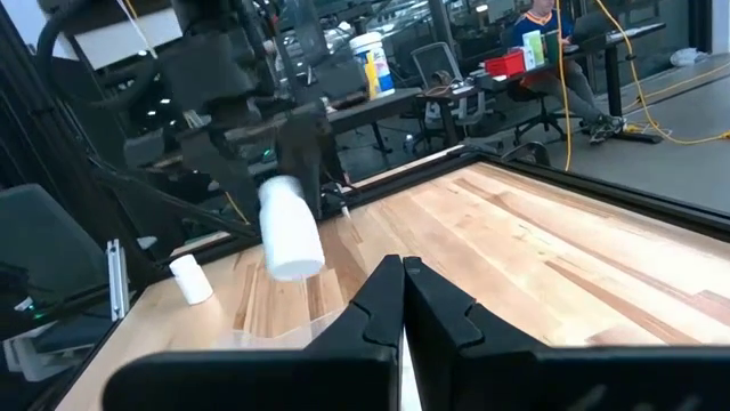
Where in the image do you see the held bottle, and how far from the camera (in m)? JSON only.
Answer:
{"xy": [288, 233], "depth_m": 0.240}

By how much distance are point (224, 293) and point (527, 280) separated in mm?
458

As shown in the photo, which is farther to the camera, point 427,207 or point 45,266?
point 45,266

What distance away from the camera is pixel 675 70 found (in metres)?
4.04

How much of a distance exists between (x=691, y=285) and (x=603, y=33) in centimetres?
312.6

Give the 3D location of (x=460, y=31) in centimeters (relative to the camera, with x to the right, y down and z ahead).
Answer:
(85.8, -167.4, 350.8)

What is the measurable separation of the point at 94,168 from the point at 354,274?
1.731 ft

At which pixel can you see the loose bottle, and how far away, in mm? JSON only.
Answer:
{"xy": [191, 277], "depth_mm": 586}

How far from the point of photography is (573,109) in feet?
9.83

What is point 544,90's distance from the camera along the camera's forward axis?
2870 mm

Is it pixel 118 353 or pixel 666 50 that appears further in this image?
pixel 666 50

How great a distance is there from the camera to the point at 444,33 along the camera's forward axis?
3.48 meters

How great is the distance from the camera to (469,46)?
11.511 ft

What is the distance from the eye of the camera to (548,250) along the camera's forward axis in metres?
0.42

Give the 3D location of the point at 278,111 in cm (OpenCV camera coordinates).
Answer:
(-6.5, -6.7, 26.0)

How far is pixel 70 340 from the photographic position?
1.35 meters

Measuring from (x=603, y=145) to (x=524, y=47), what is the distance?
1.06 meters

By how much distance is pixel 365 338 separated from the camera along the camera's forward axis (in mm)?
61

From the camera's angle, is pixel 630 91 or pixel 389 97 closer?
pixel 389 97
